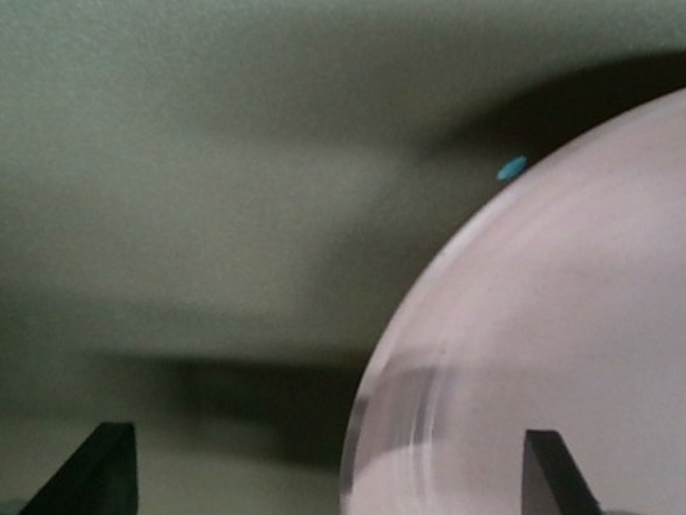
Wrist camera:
pixel (278, 155) range from camera: 15.5cm
pixel (450, 443) camera depth: 17.0cm
pixel (547, 345) observed depth: 15.9cm
